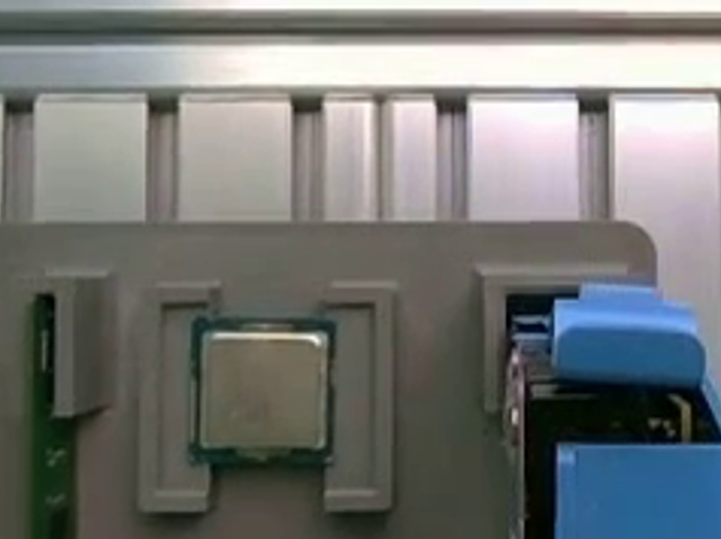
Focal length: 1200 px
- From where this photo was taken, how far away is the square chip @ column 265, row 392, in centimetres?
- about 30.4 cm
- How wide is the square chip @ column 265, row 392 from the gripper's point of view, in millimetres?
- about 35 mm
